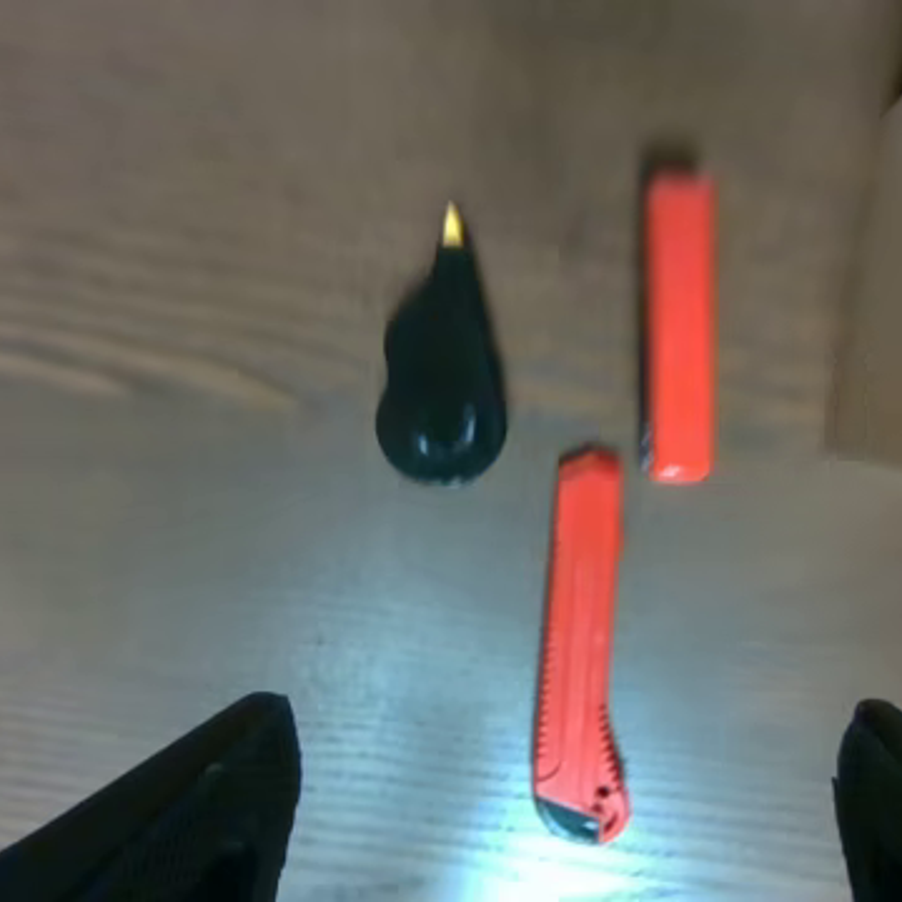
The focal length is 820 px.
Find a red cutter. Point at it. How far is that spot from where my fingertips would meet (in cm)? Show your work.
Where the fingertips would meet: pixel (556, 741), depth ≈ 9.5 cm
Red cutter: pixel (577, 775), depth ≈ 30.8 cm
Forward = object depth - fingertip depth = 30.8 - 9.5 = 21.3 cm
Right of the fingertips ≈ 0.6 cm
Down from the fingertips ≈ 8.9 cm
Distance = √(forward² + right² + down²) = √(21.3² + 0.6² + 8.9²) = 23.1 cm
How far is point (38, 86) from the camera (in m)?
0.288
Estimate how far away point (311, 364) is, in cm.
30.2
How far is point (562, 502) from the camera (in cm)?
30.3
